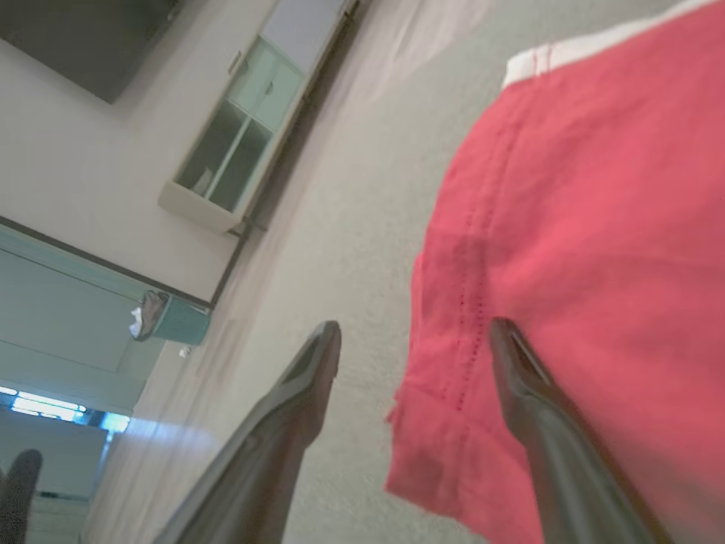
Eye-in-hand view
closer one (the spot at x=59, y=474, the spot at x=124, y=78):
the spot at x=124, y=78
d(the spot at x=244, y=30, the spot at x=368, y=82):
1.10 m
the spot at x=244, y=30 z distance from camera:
2.44 m
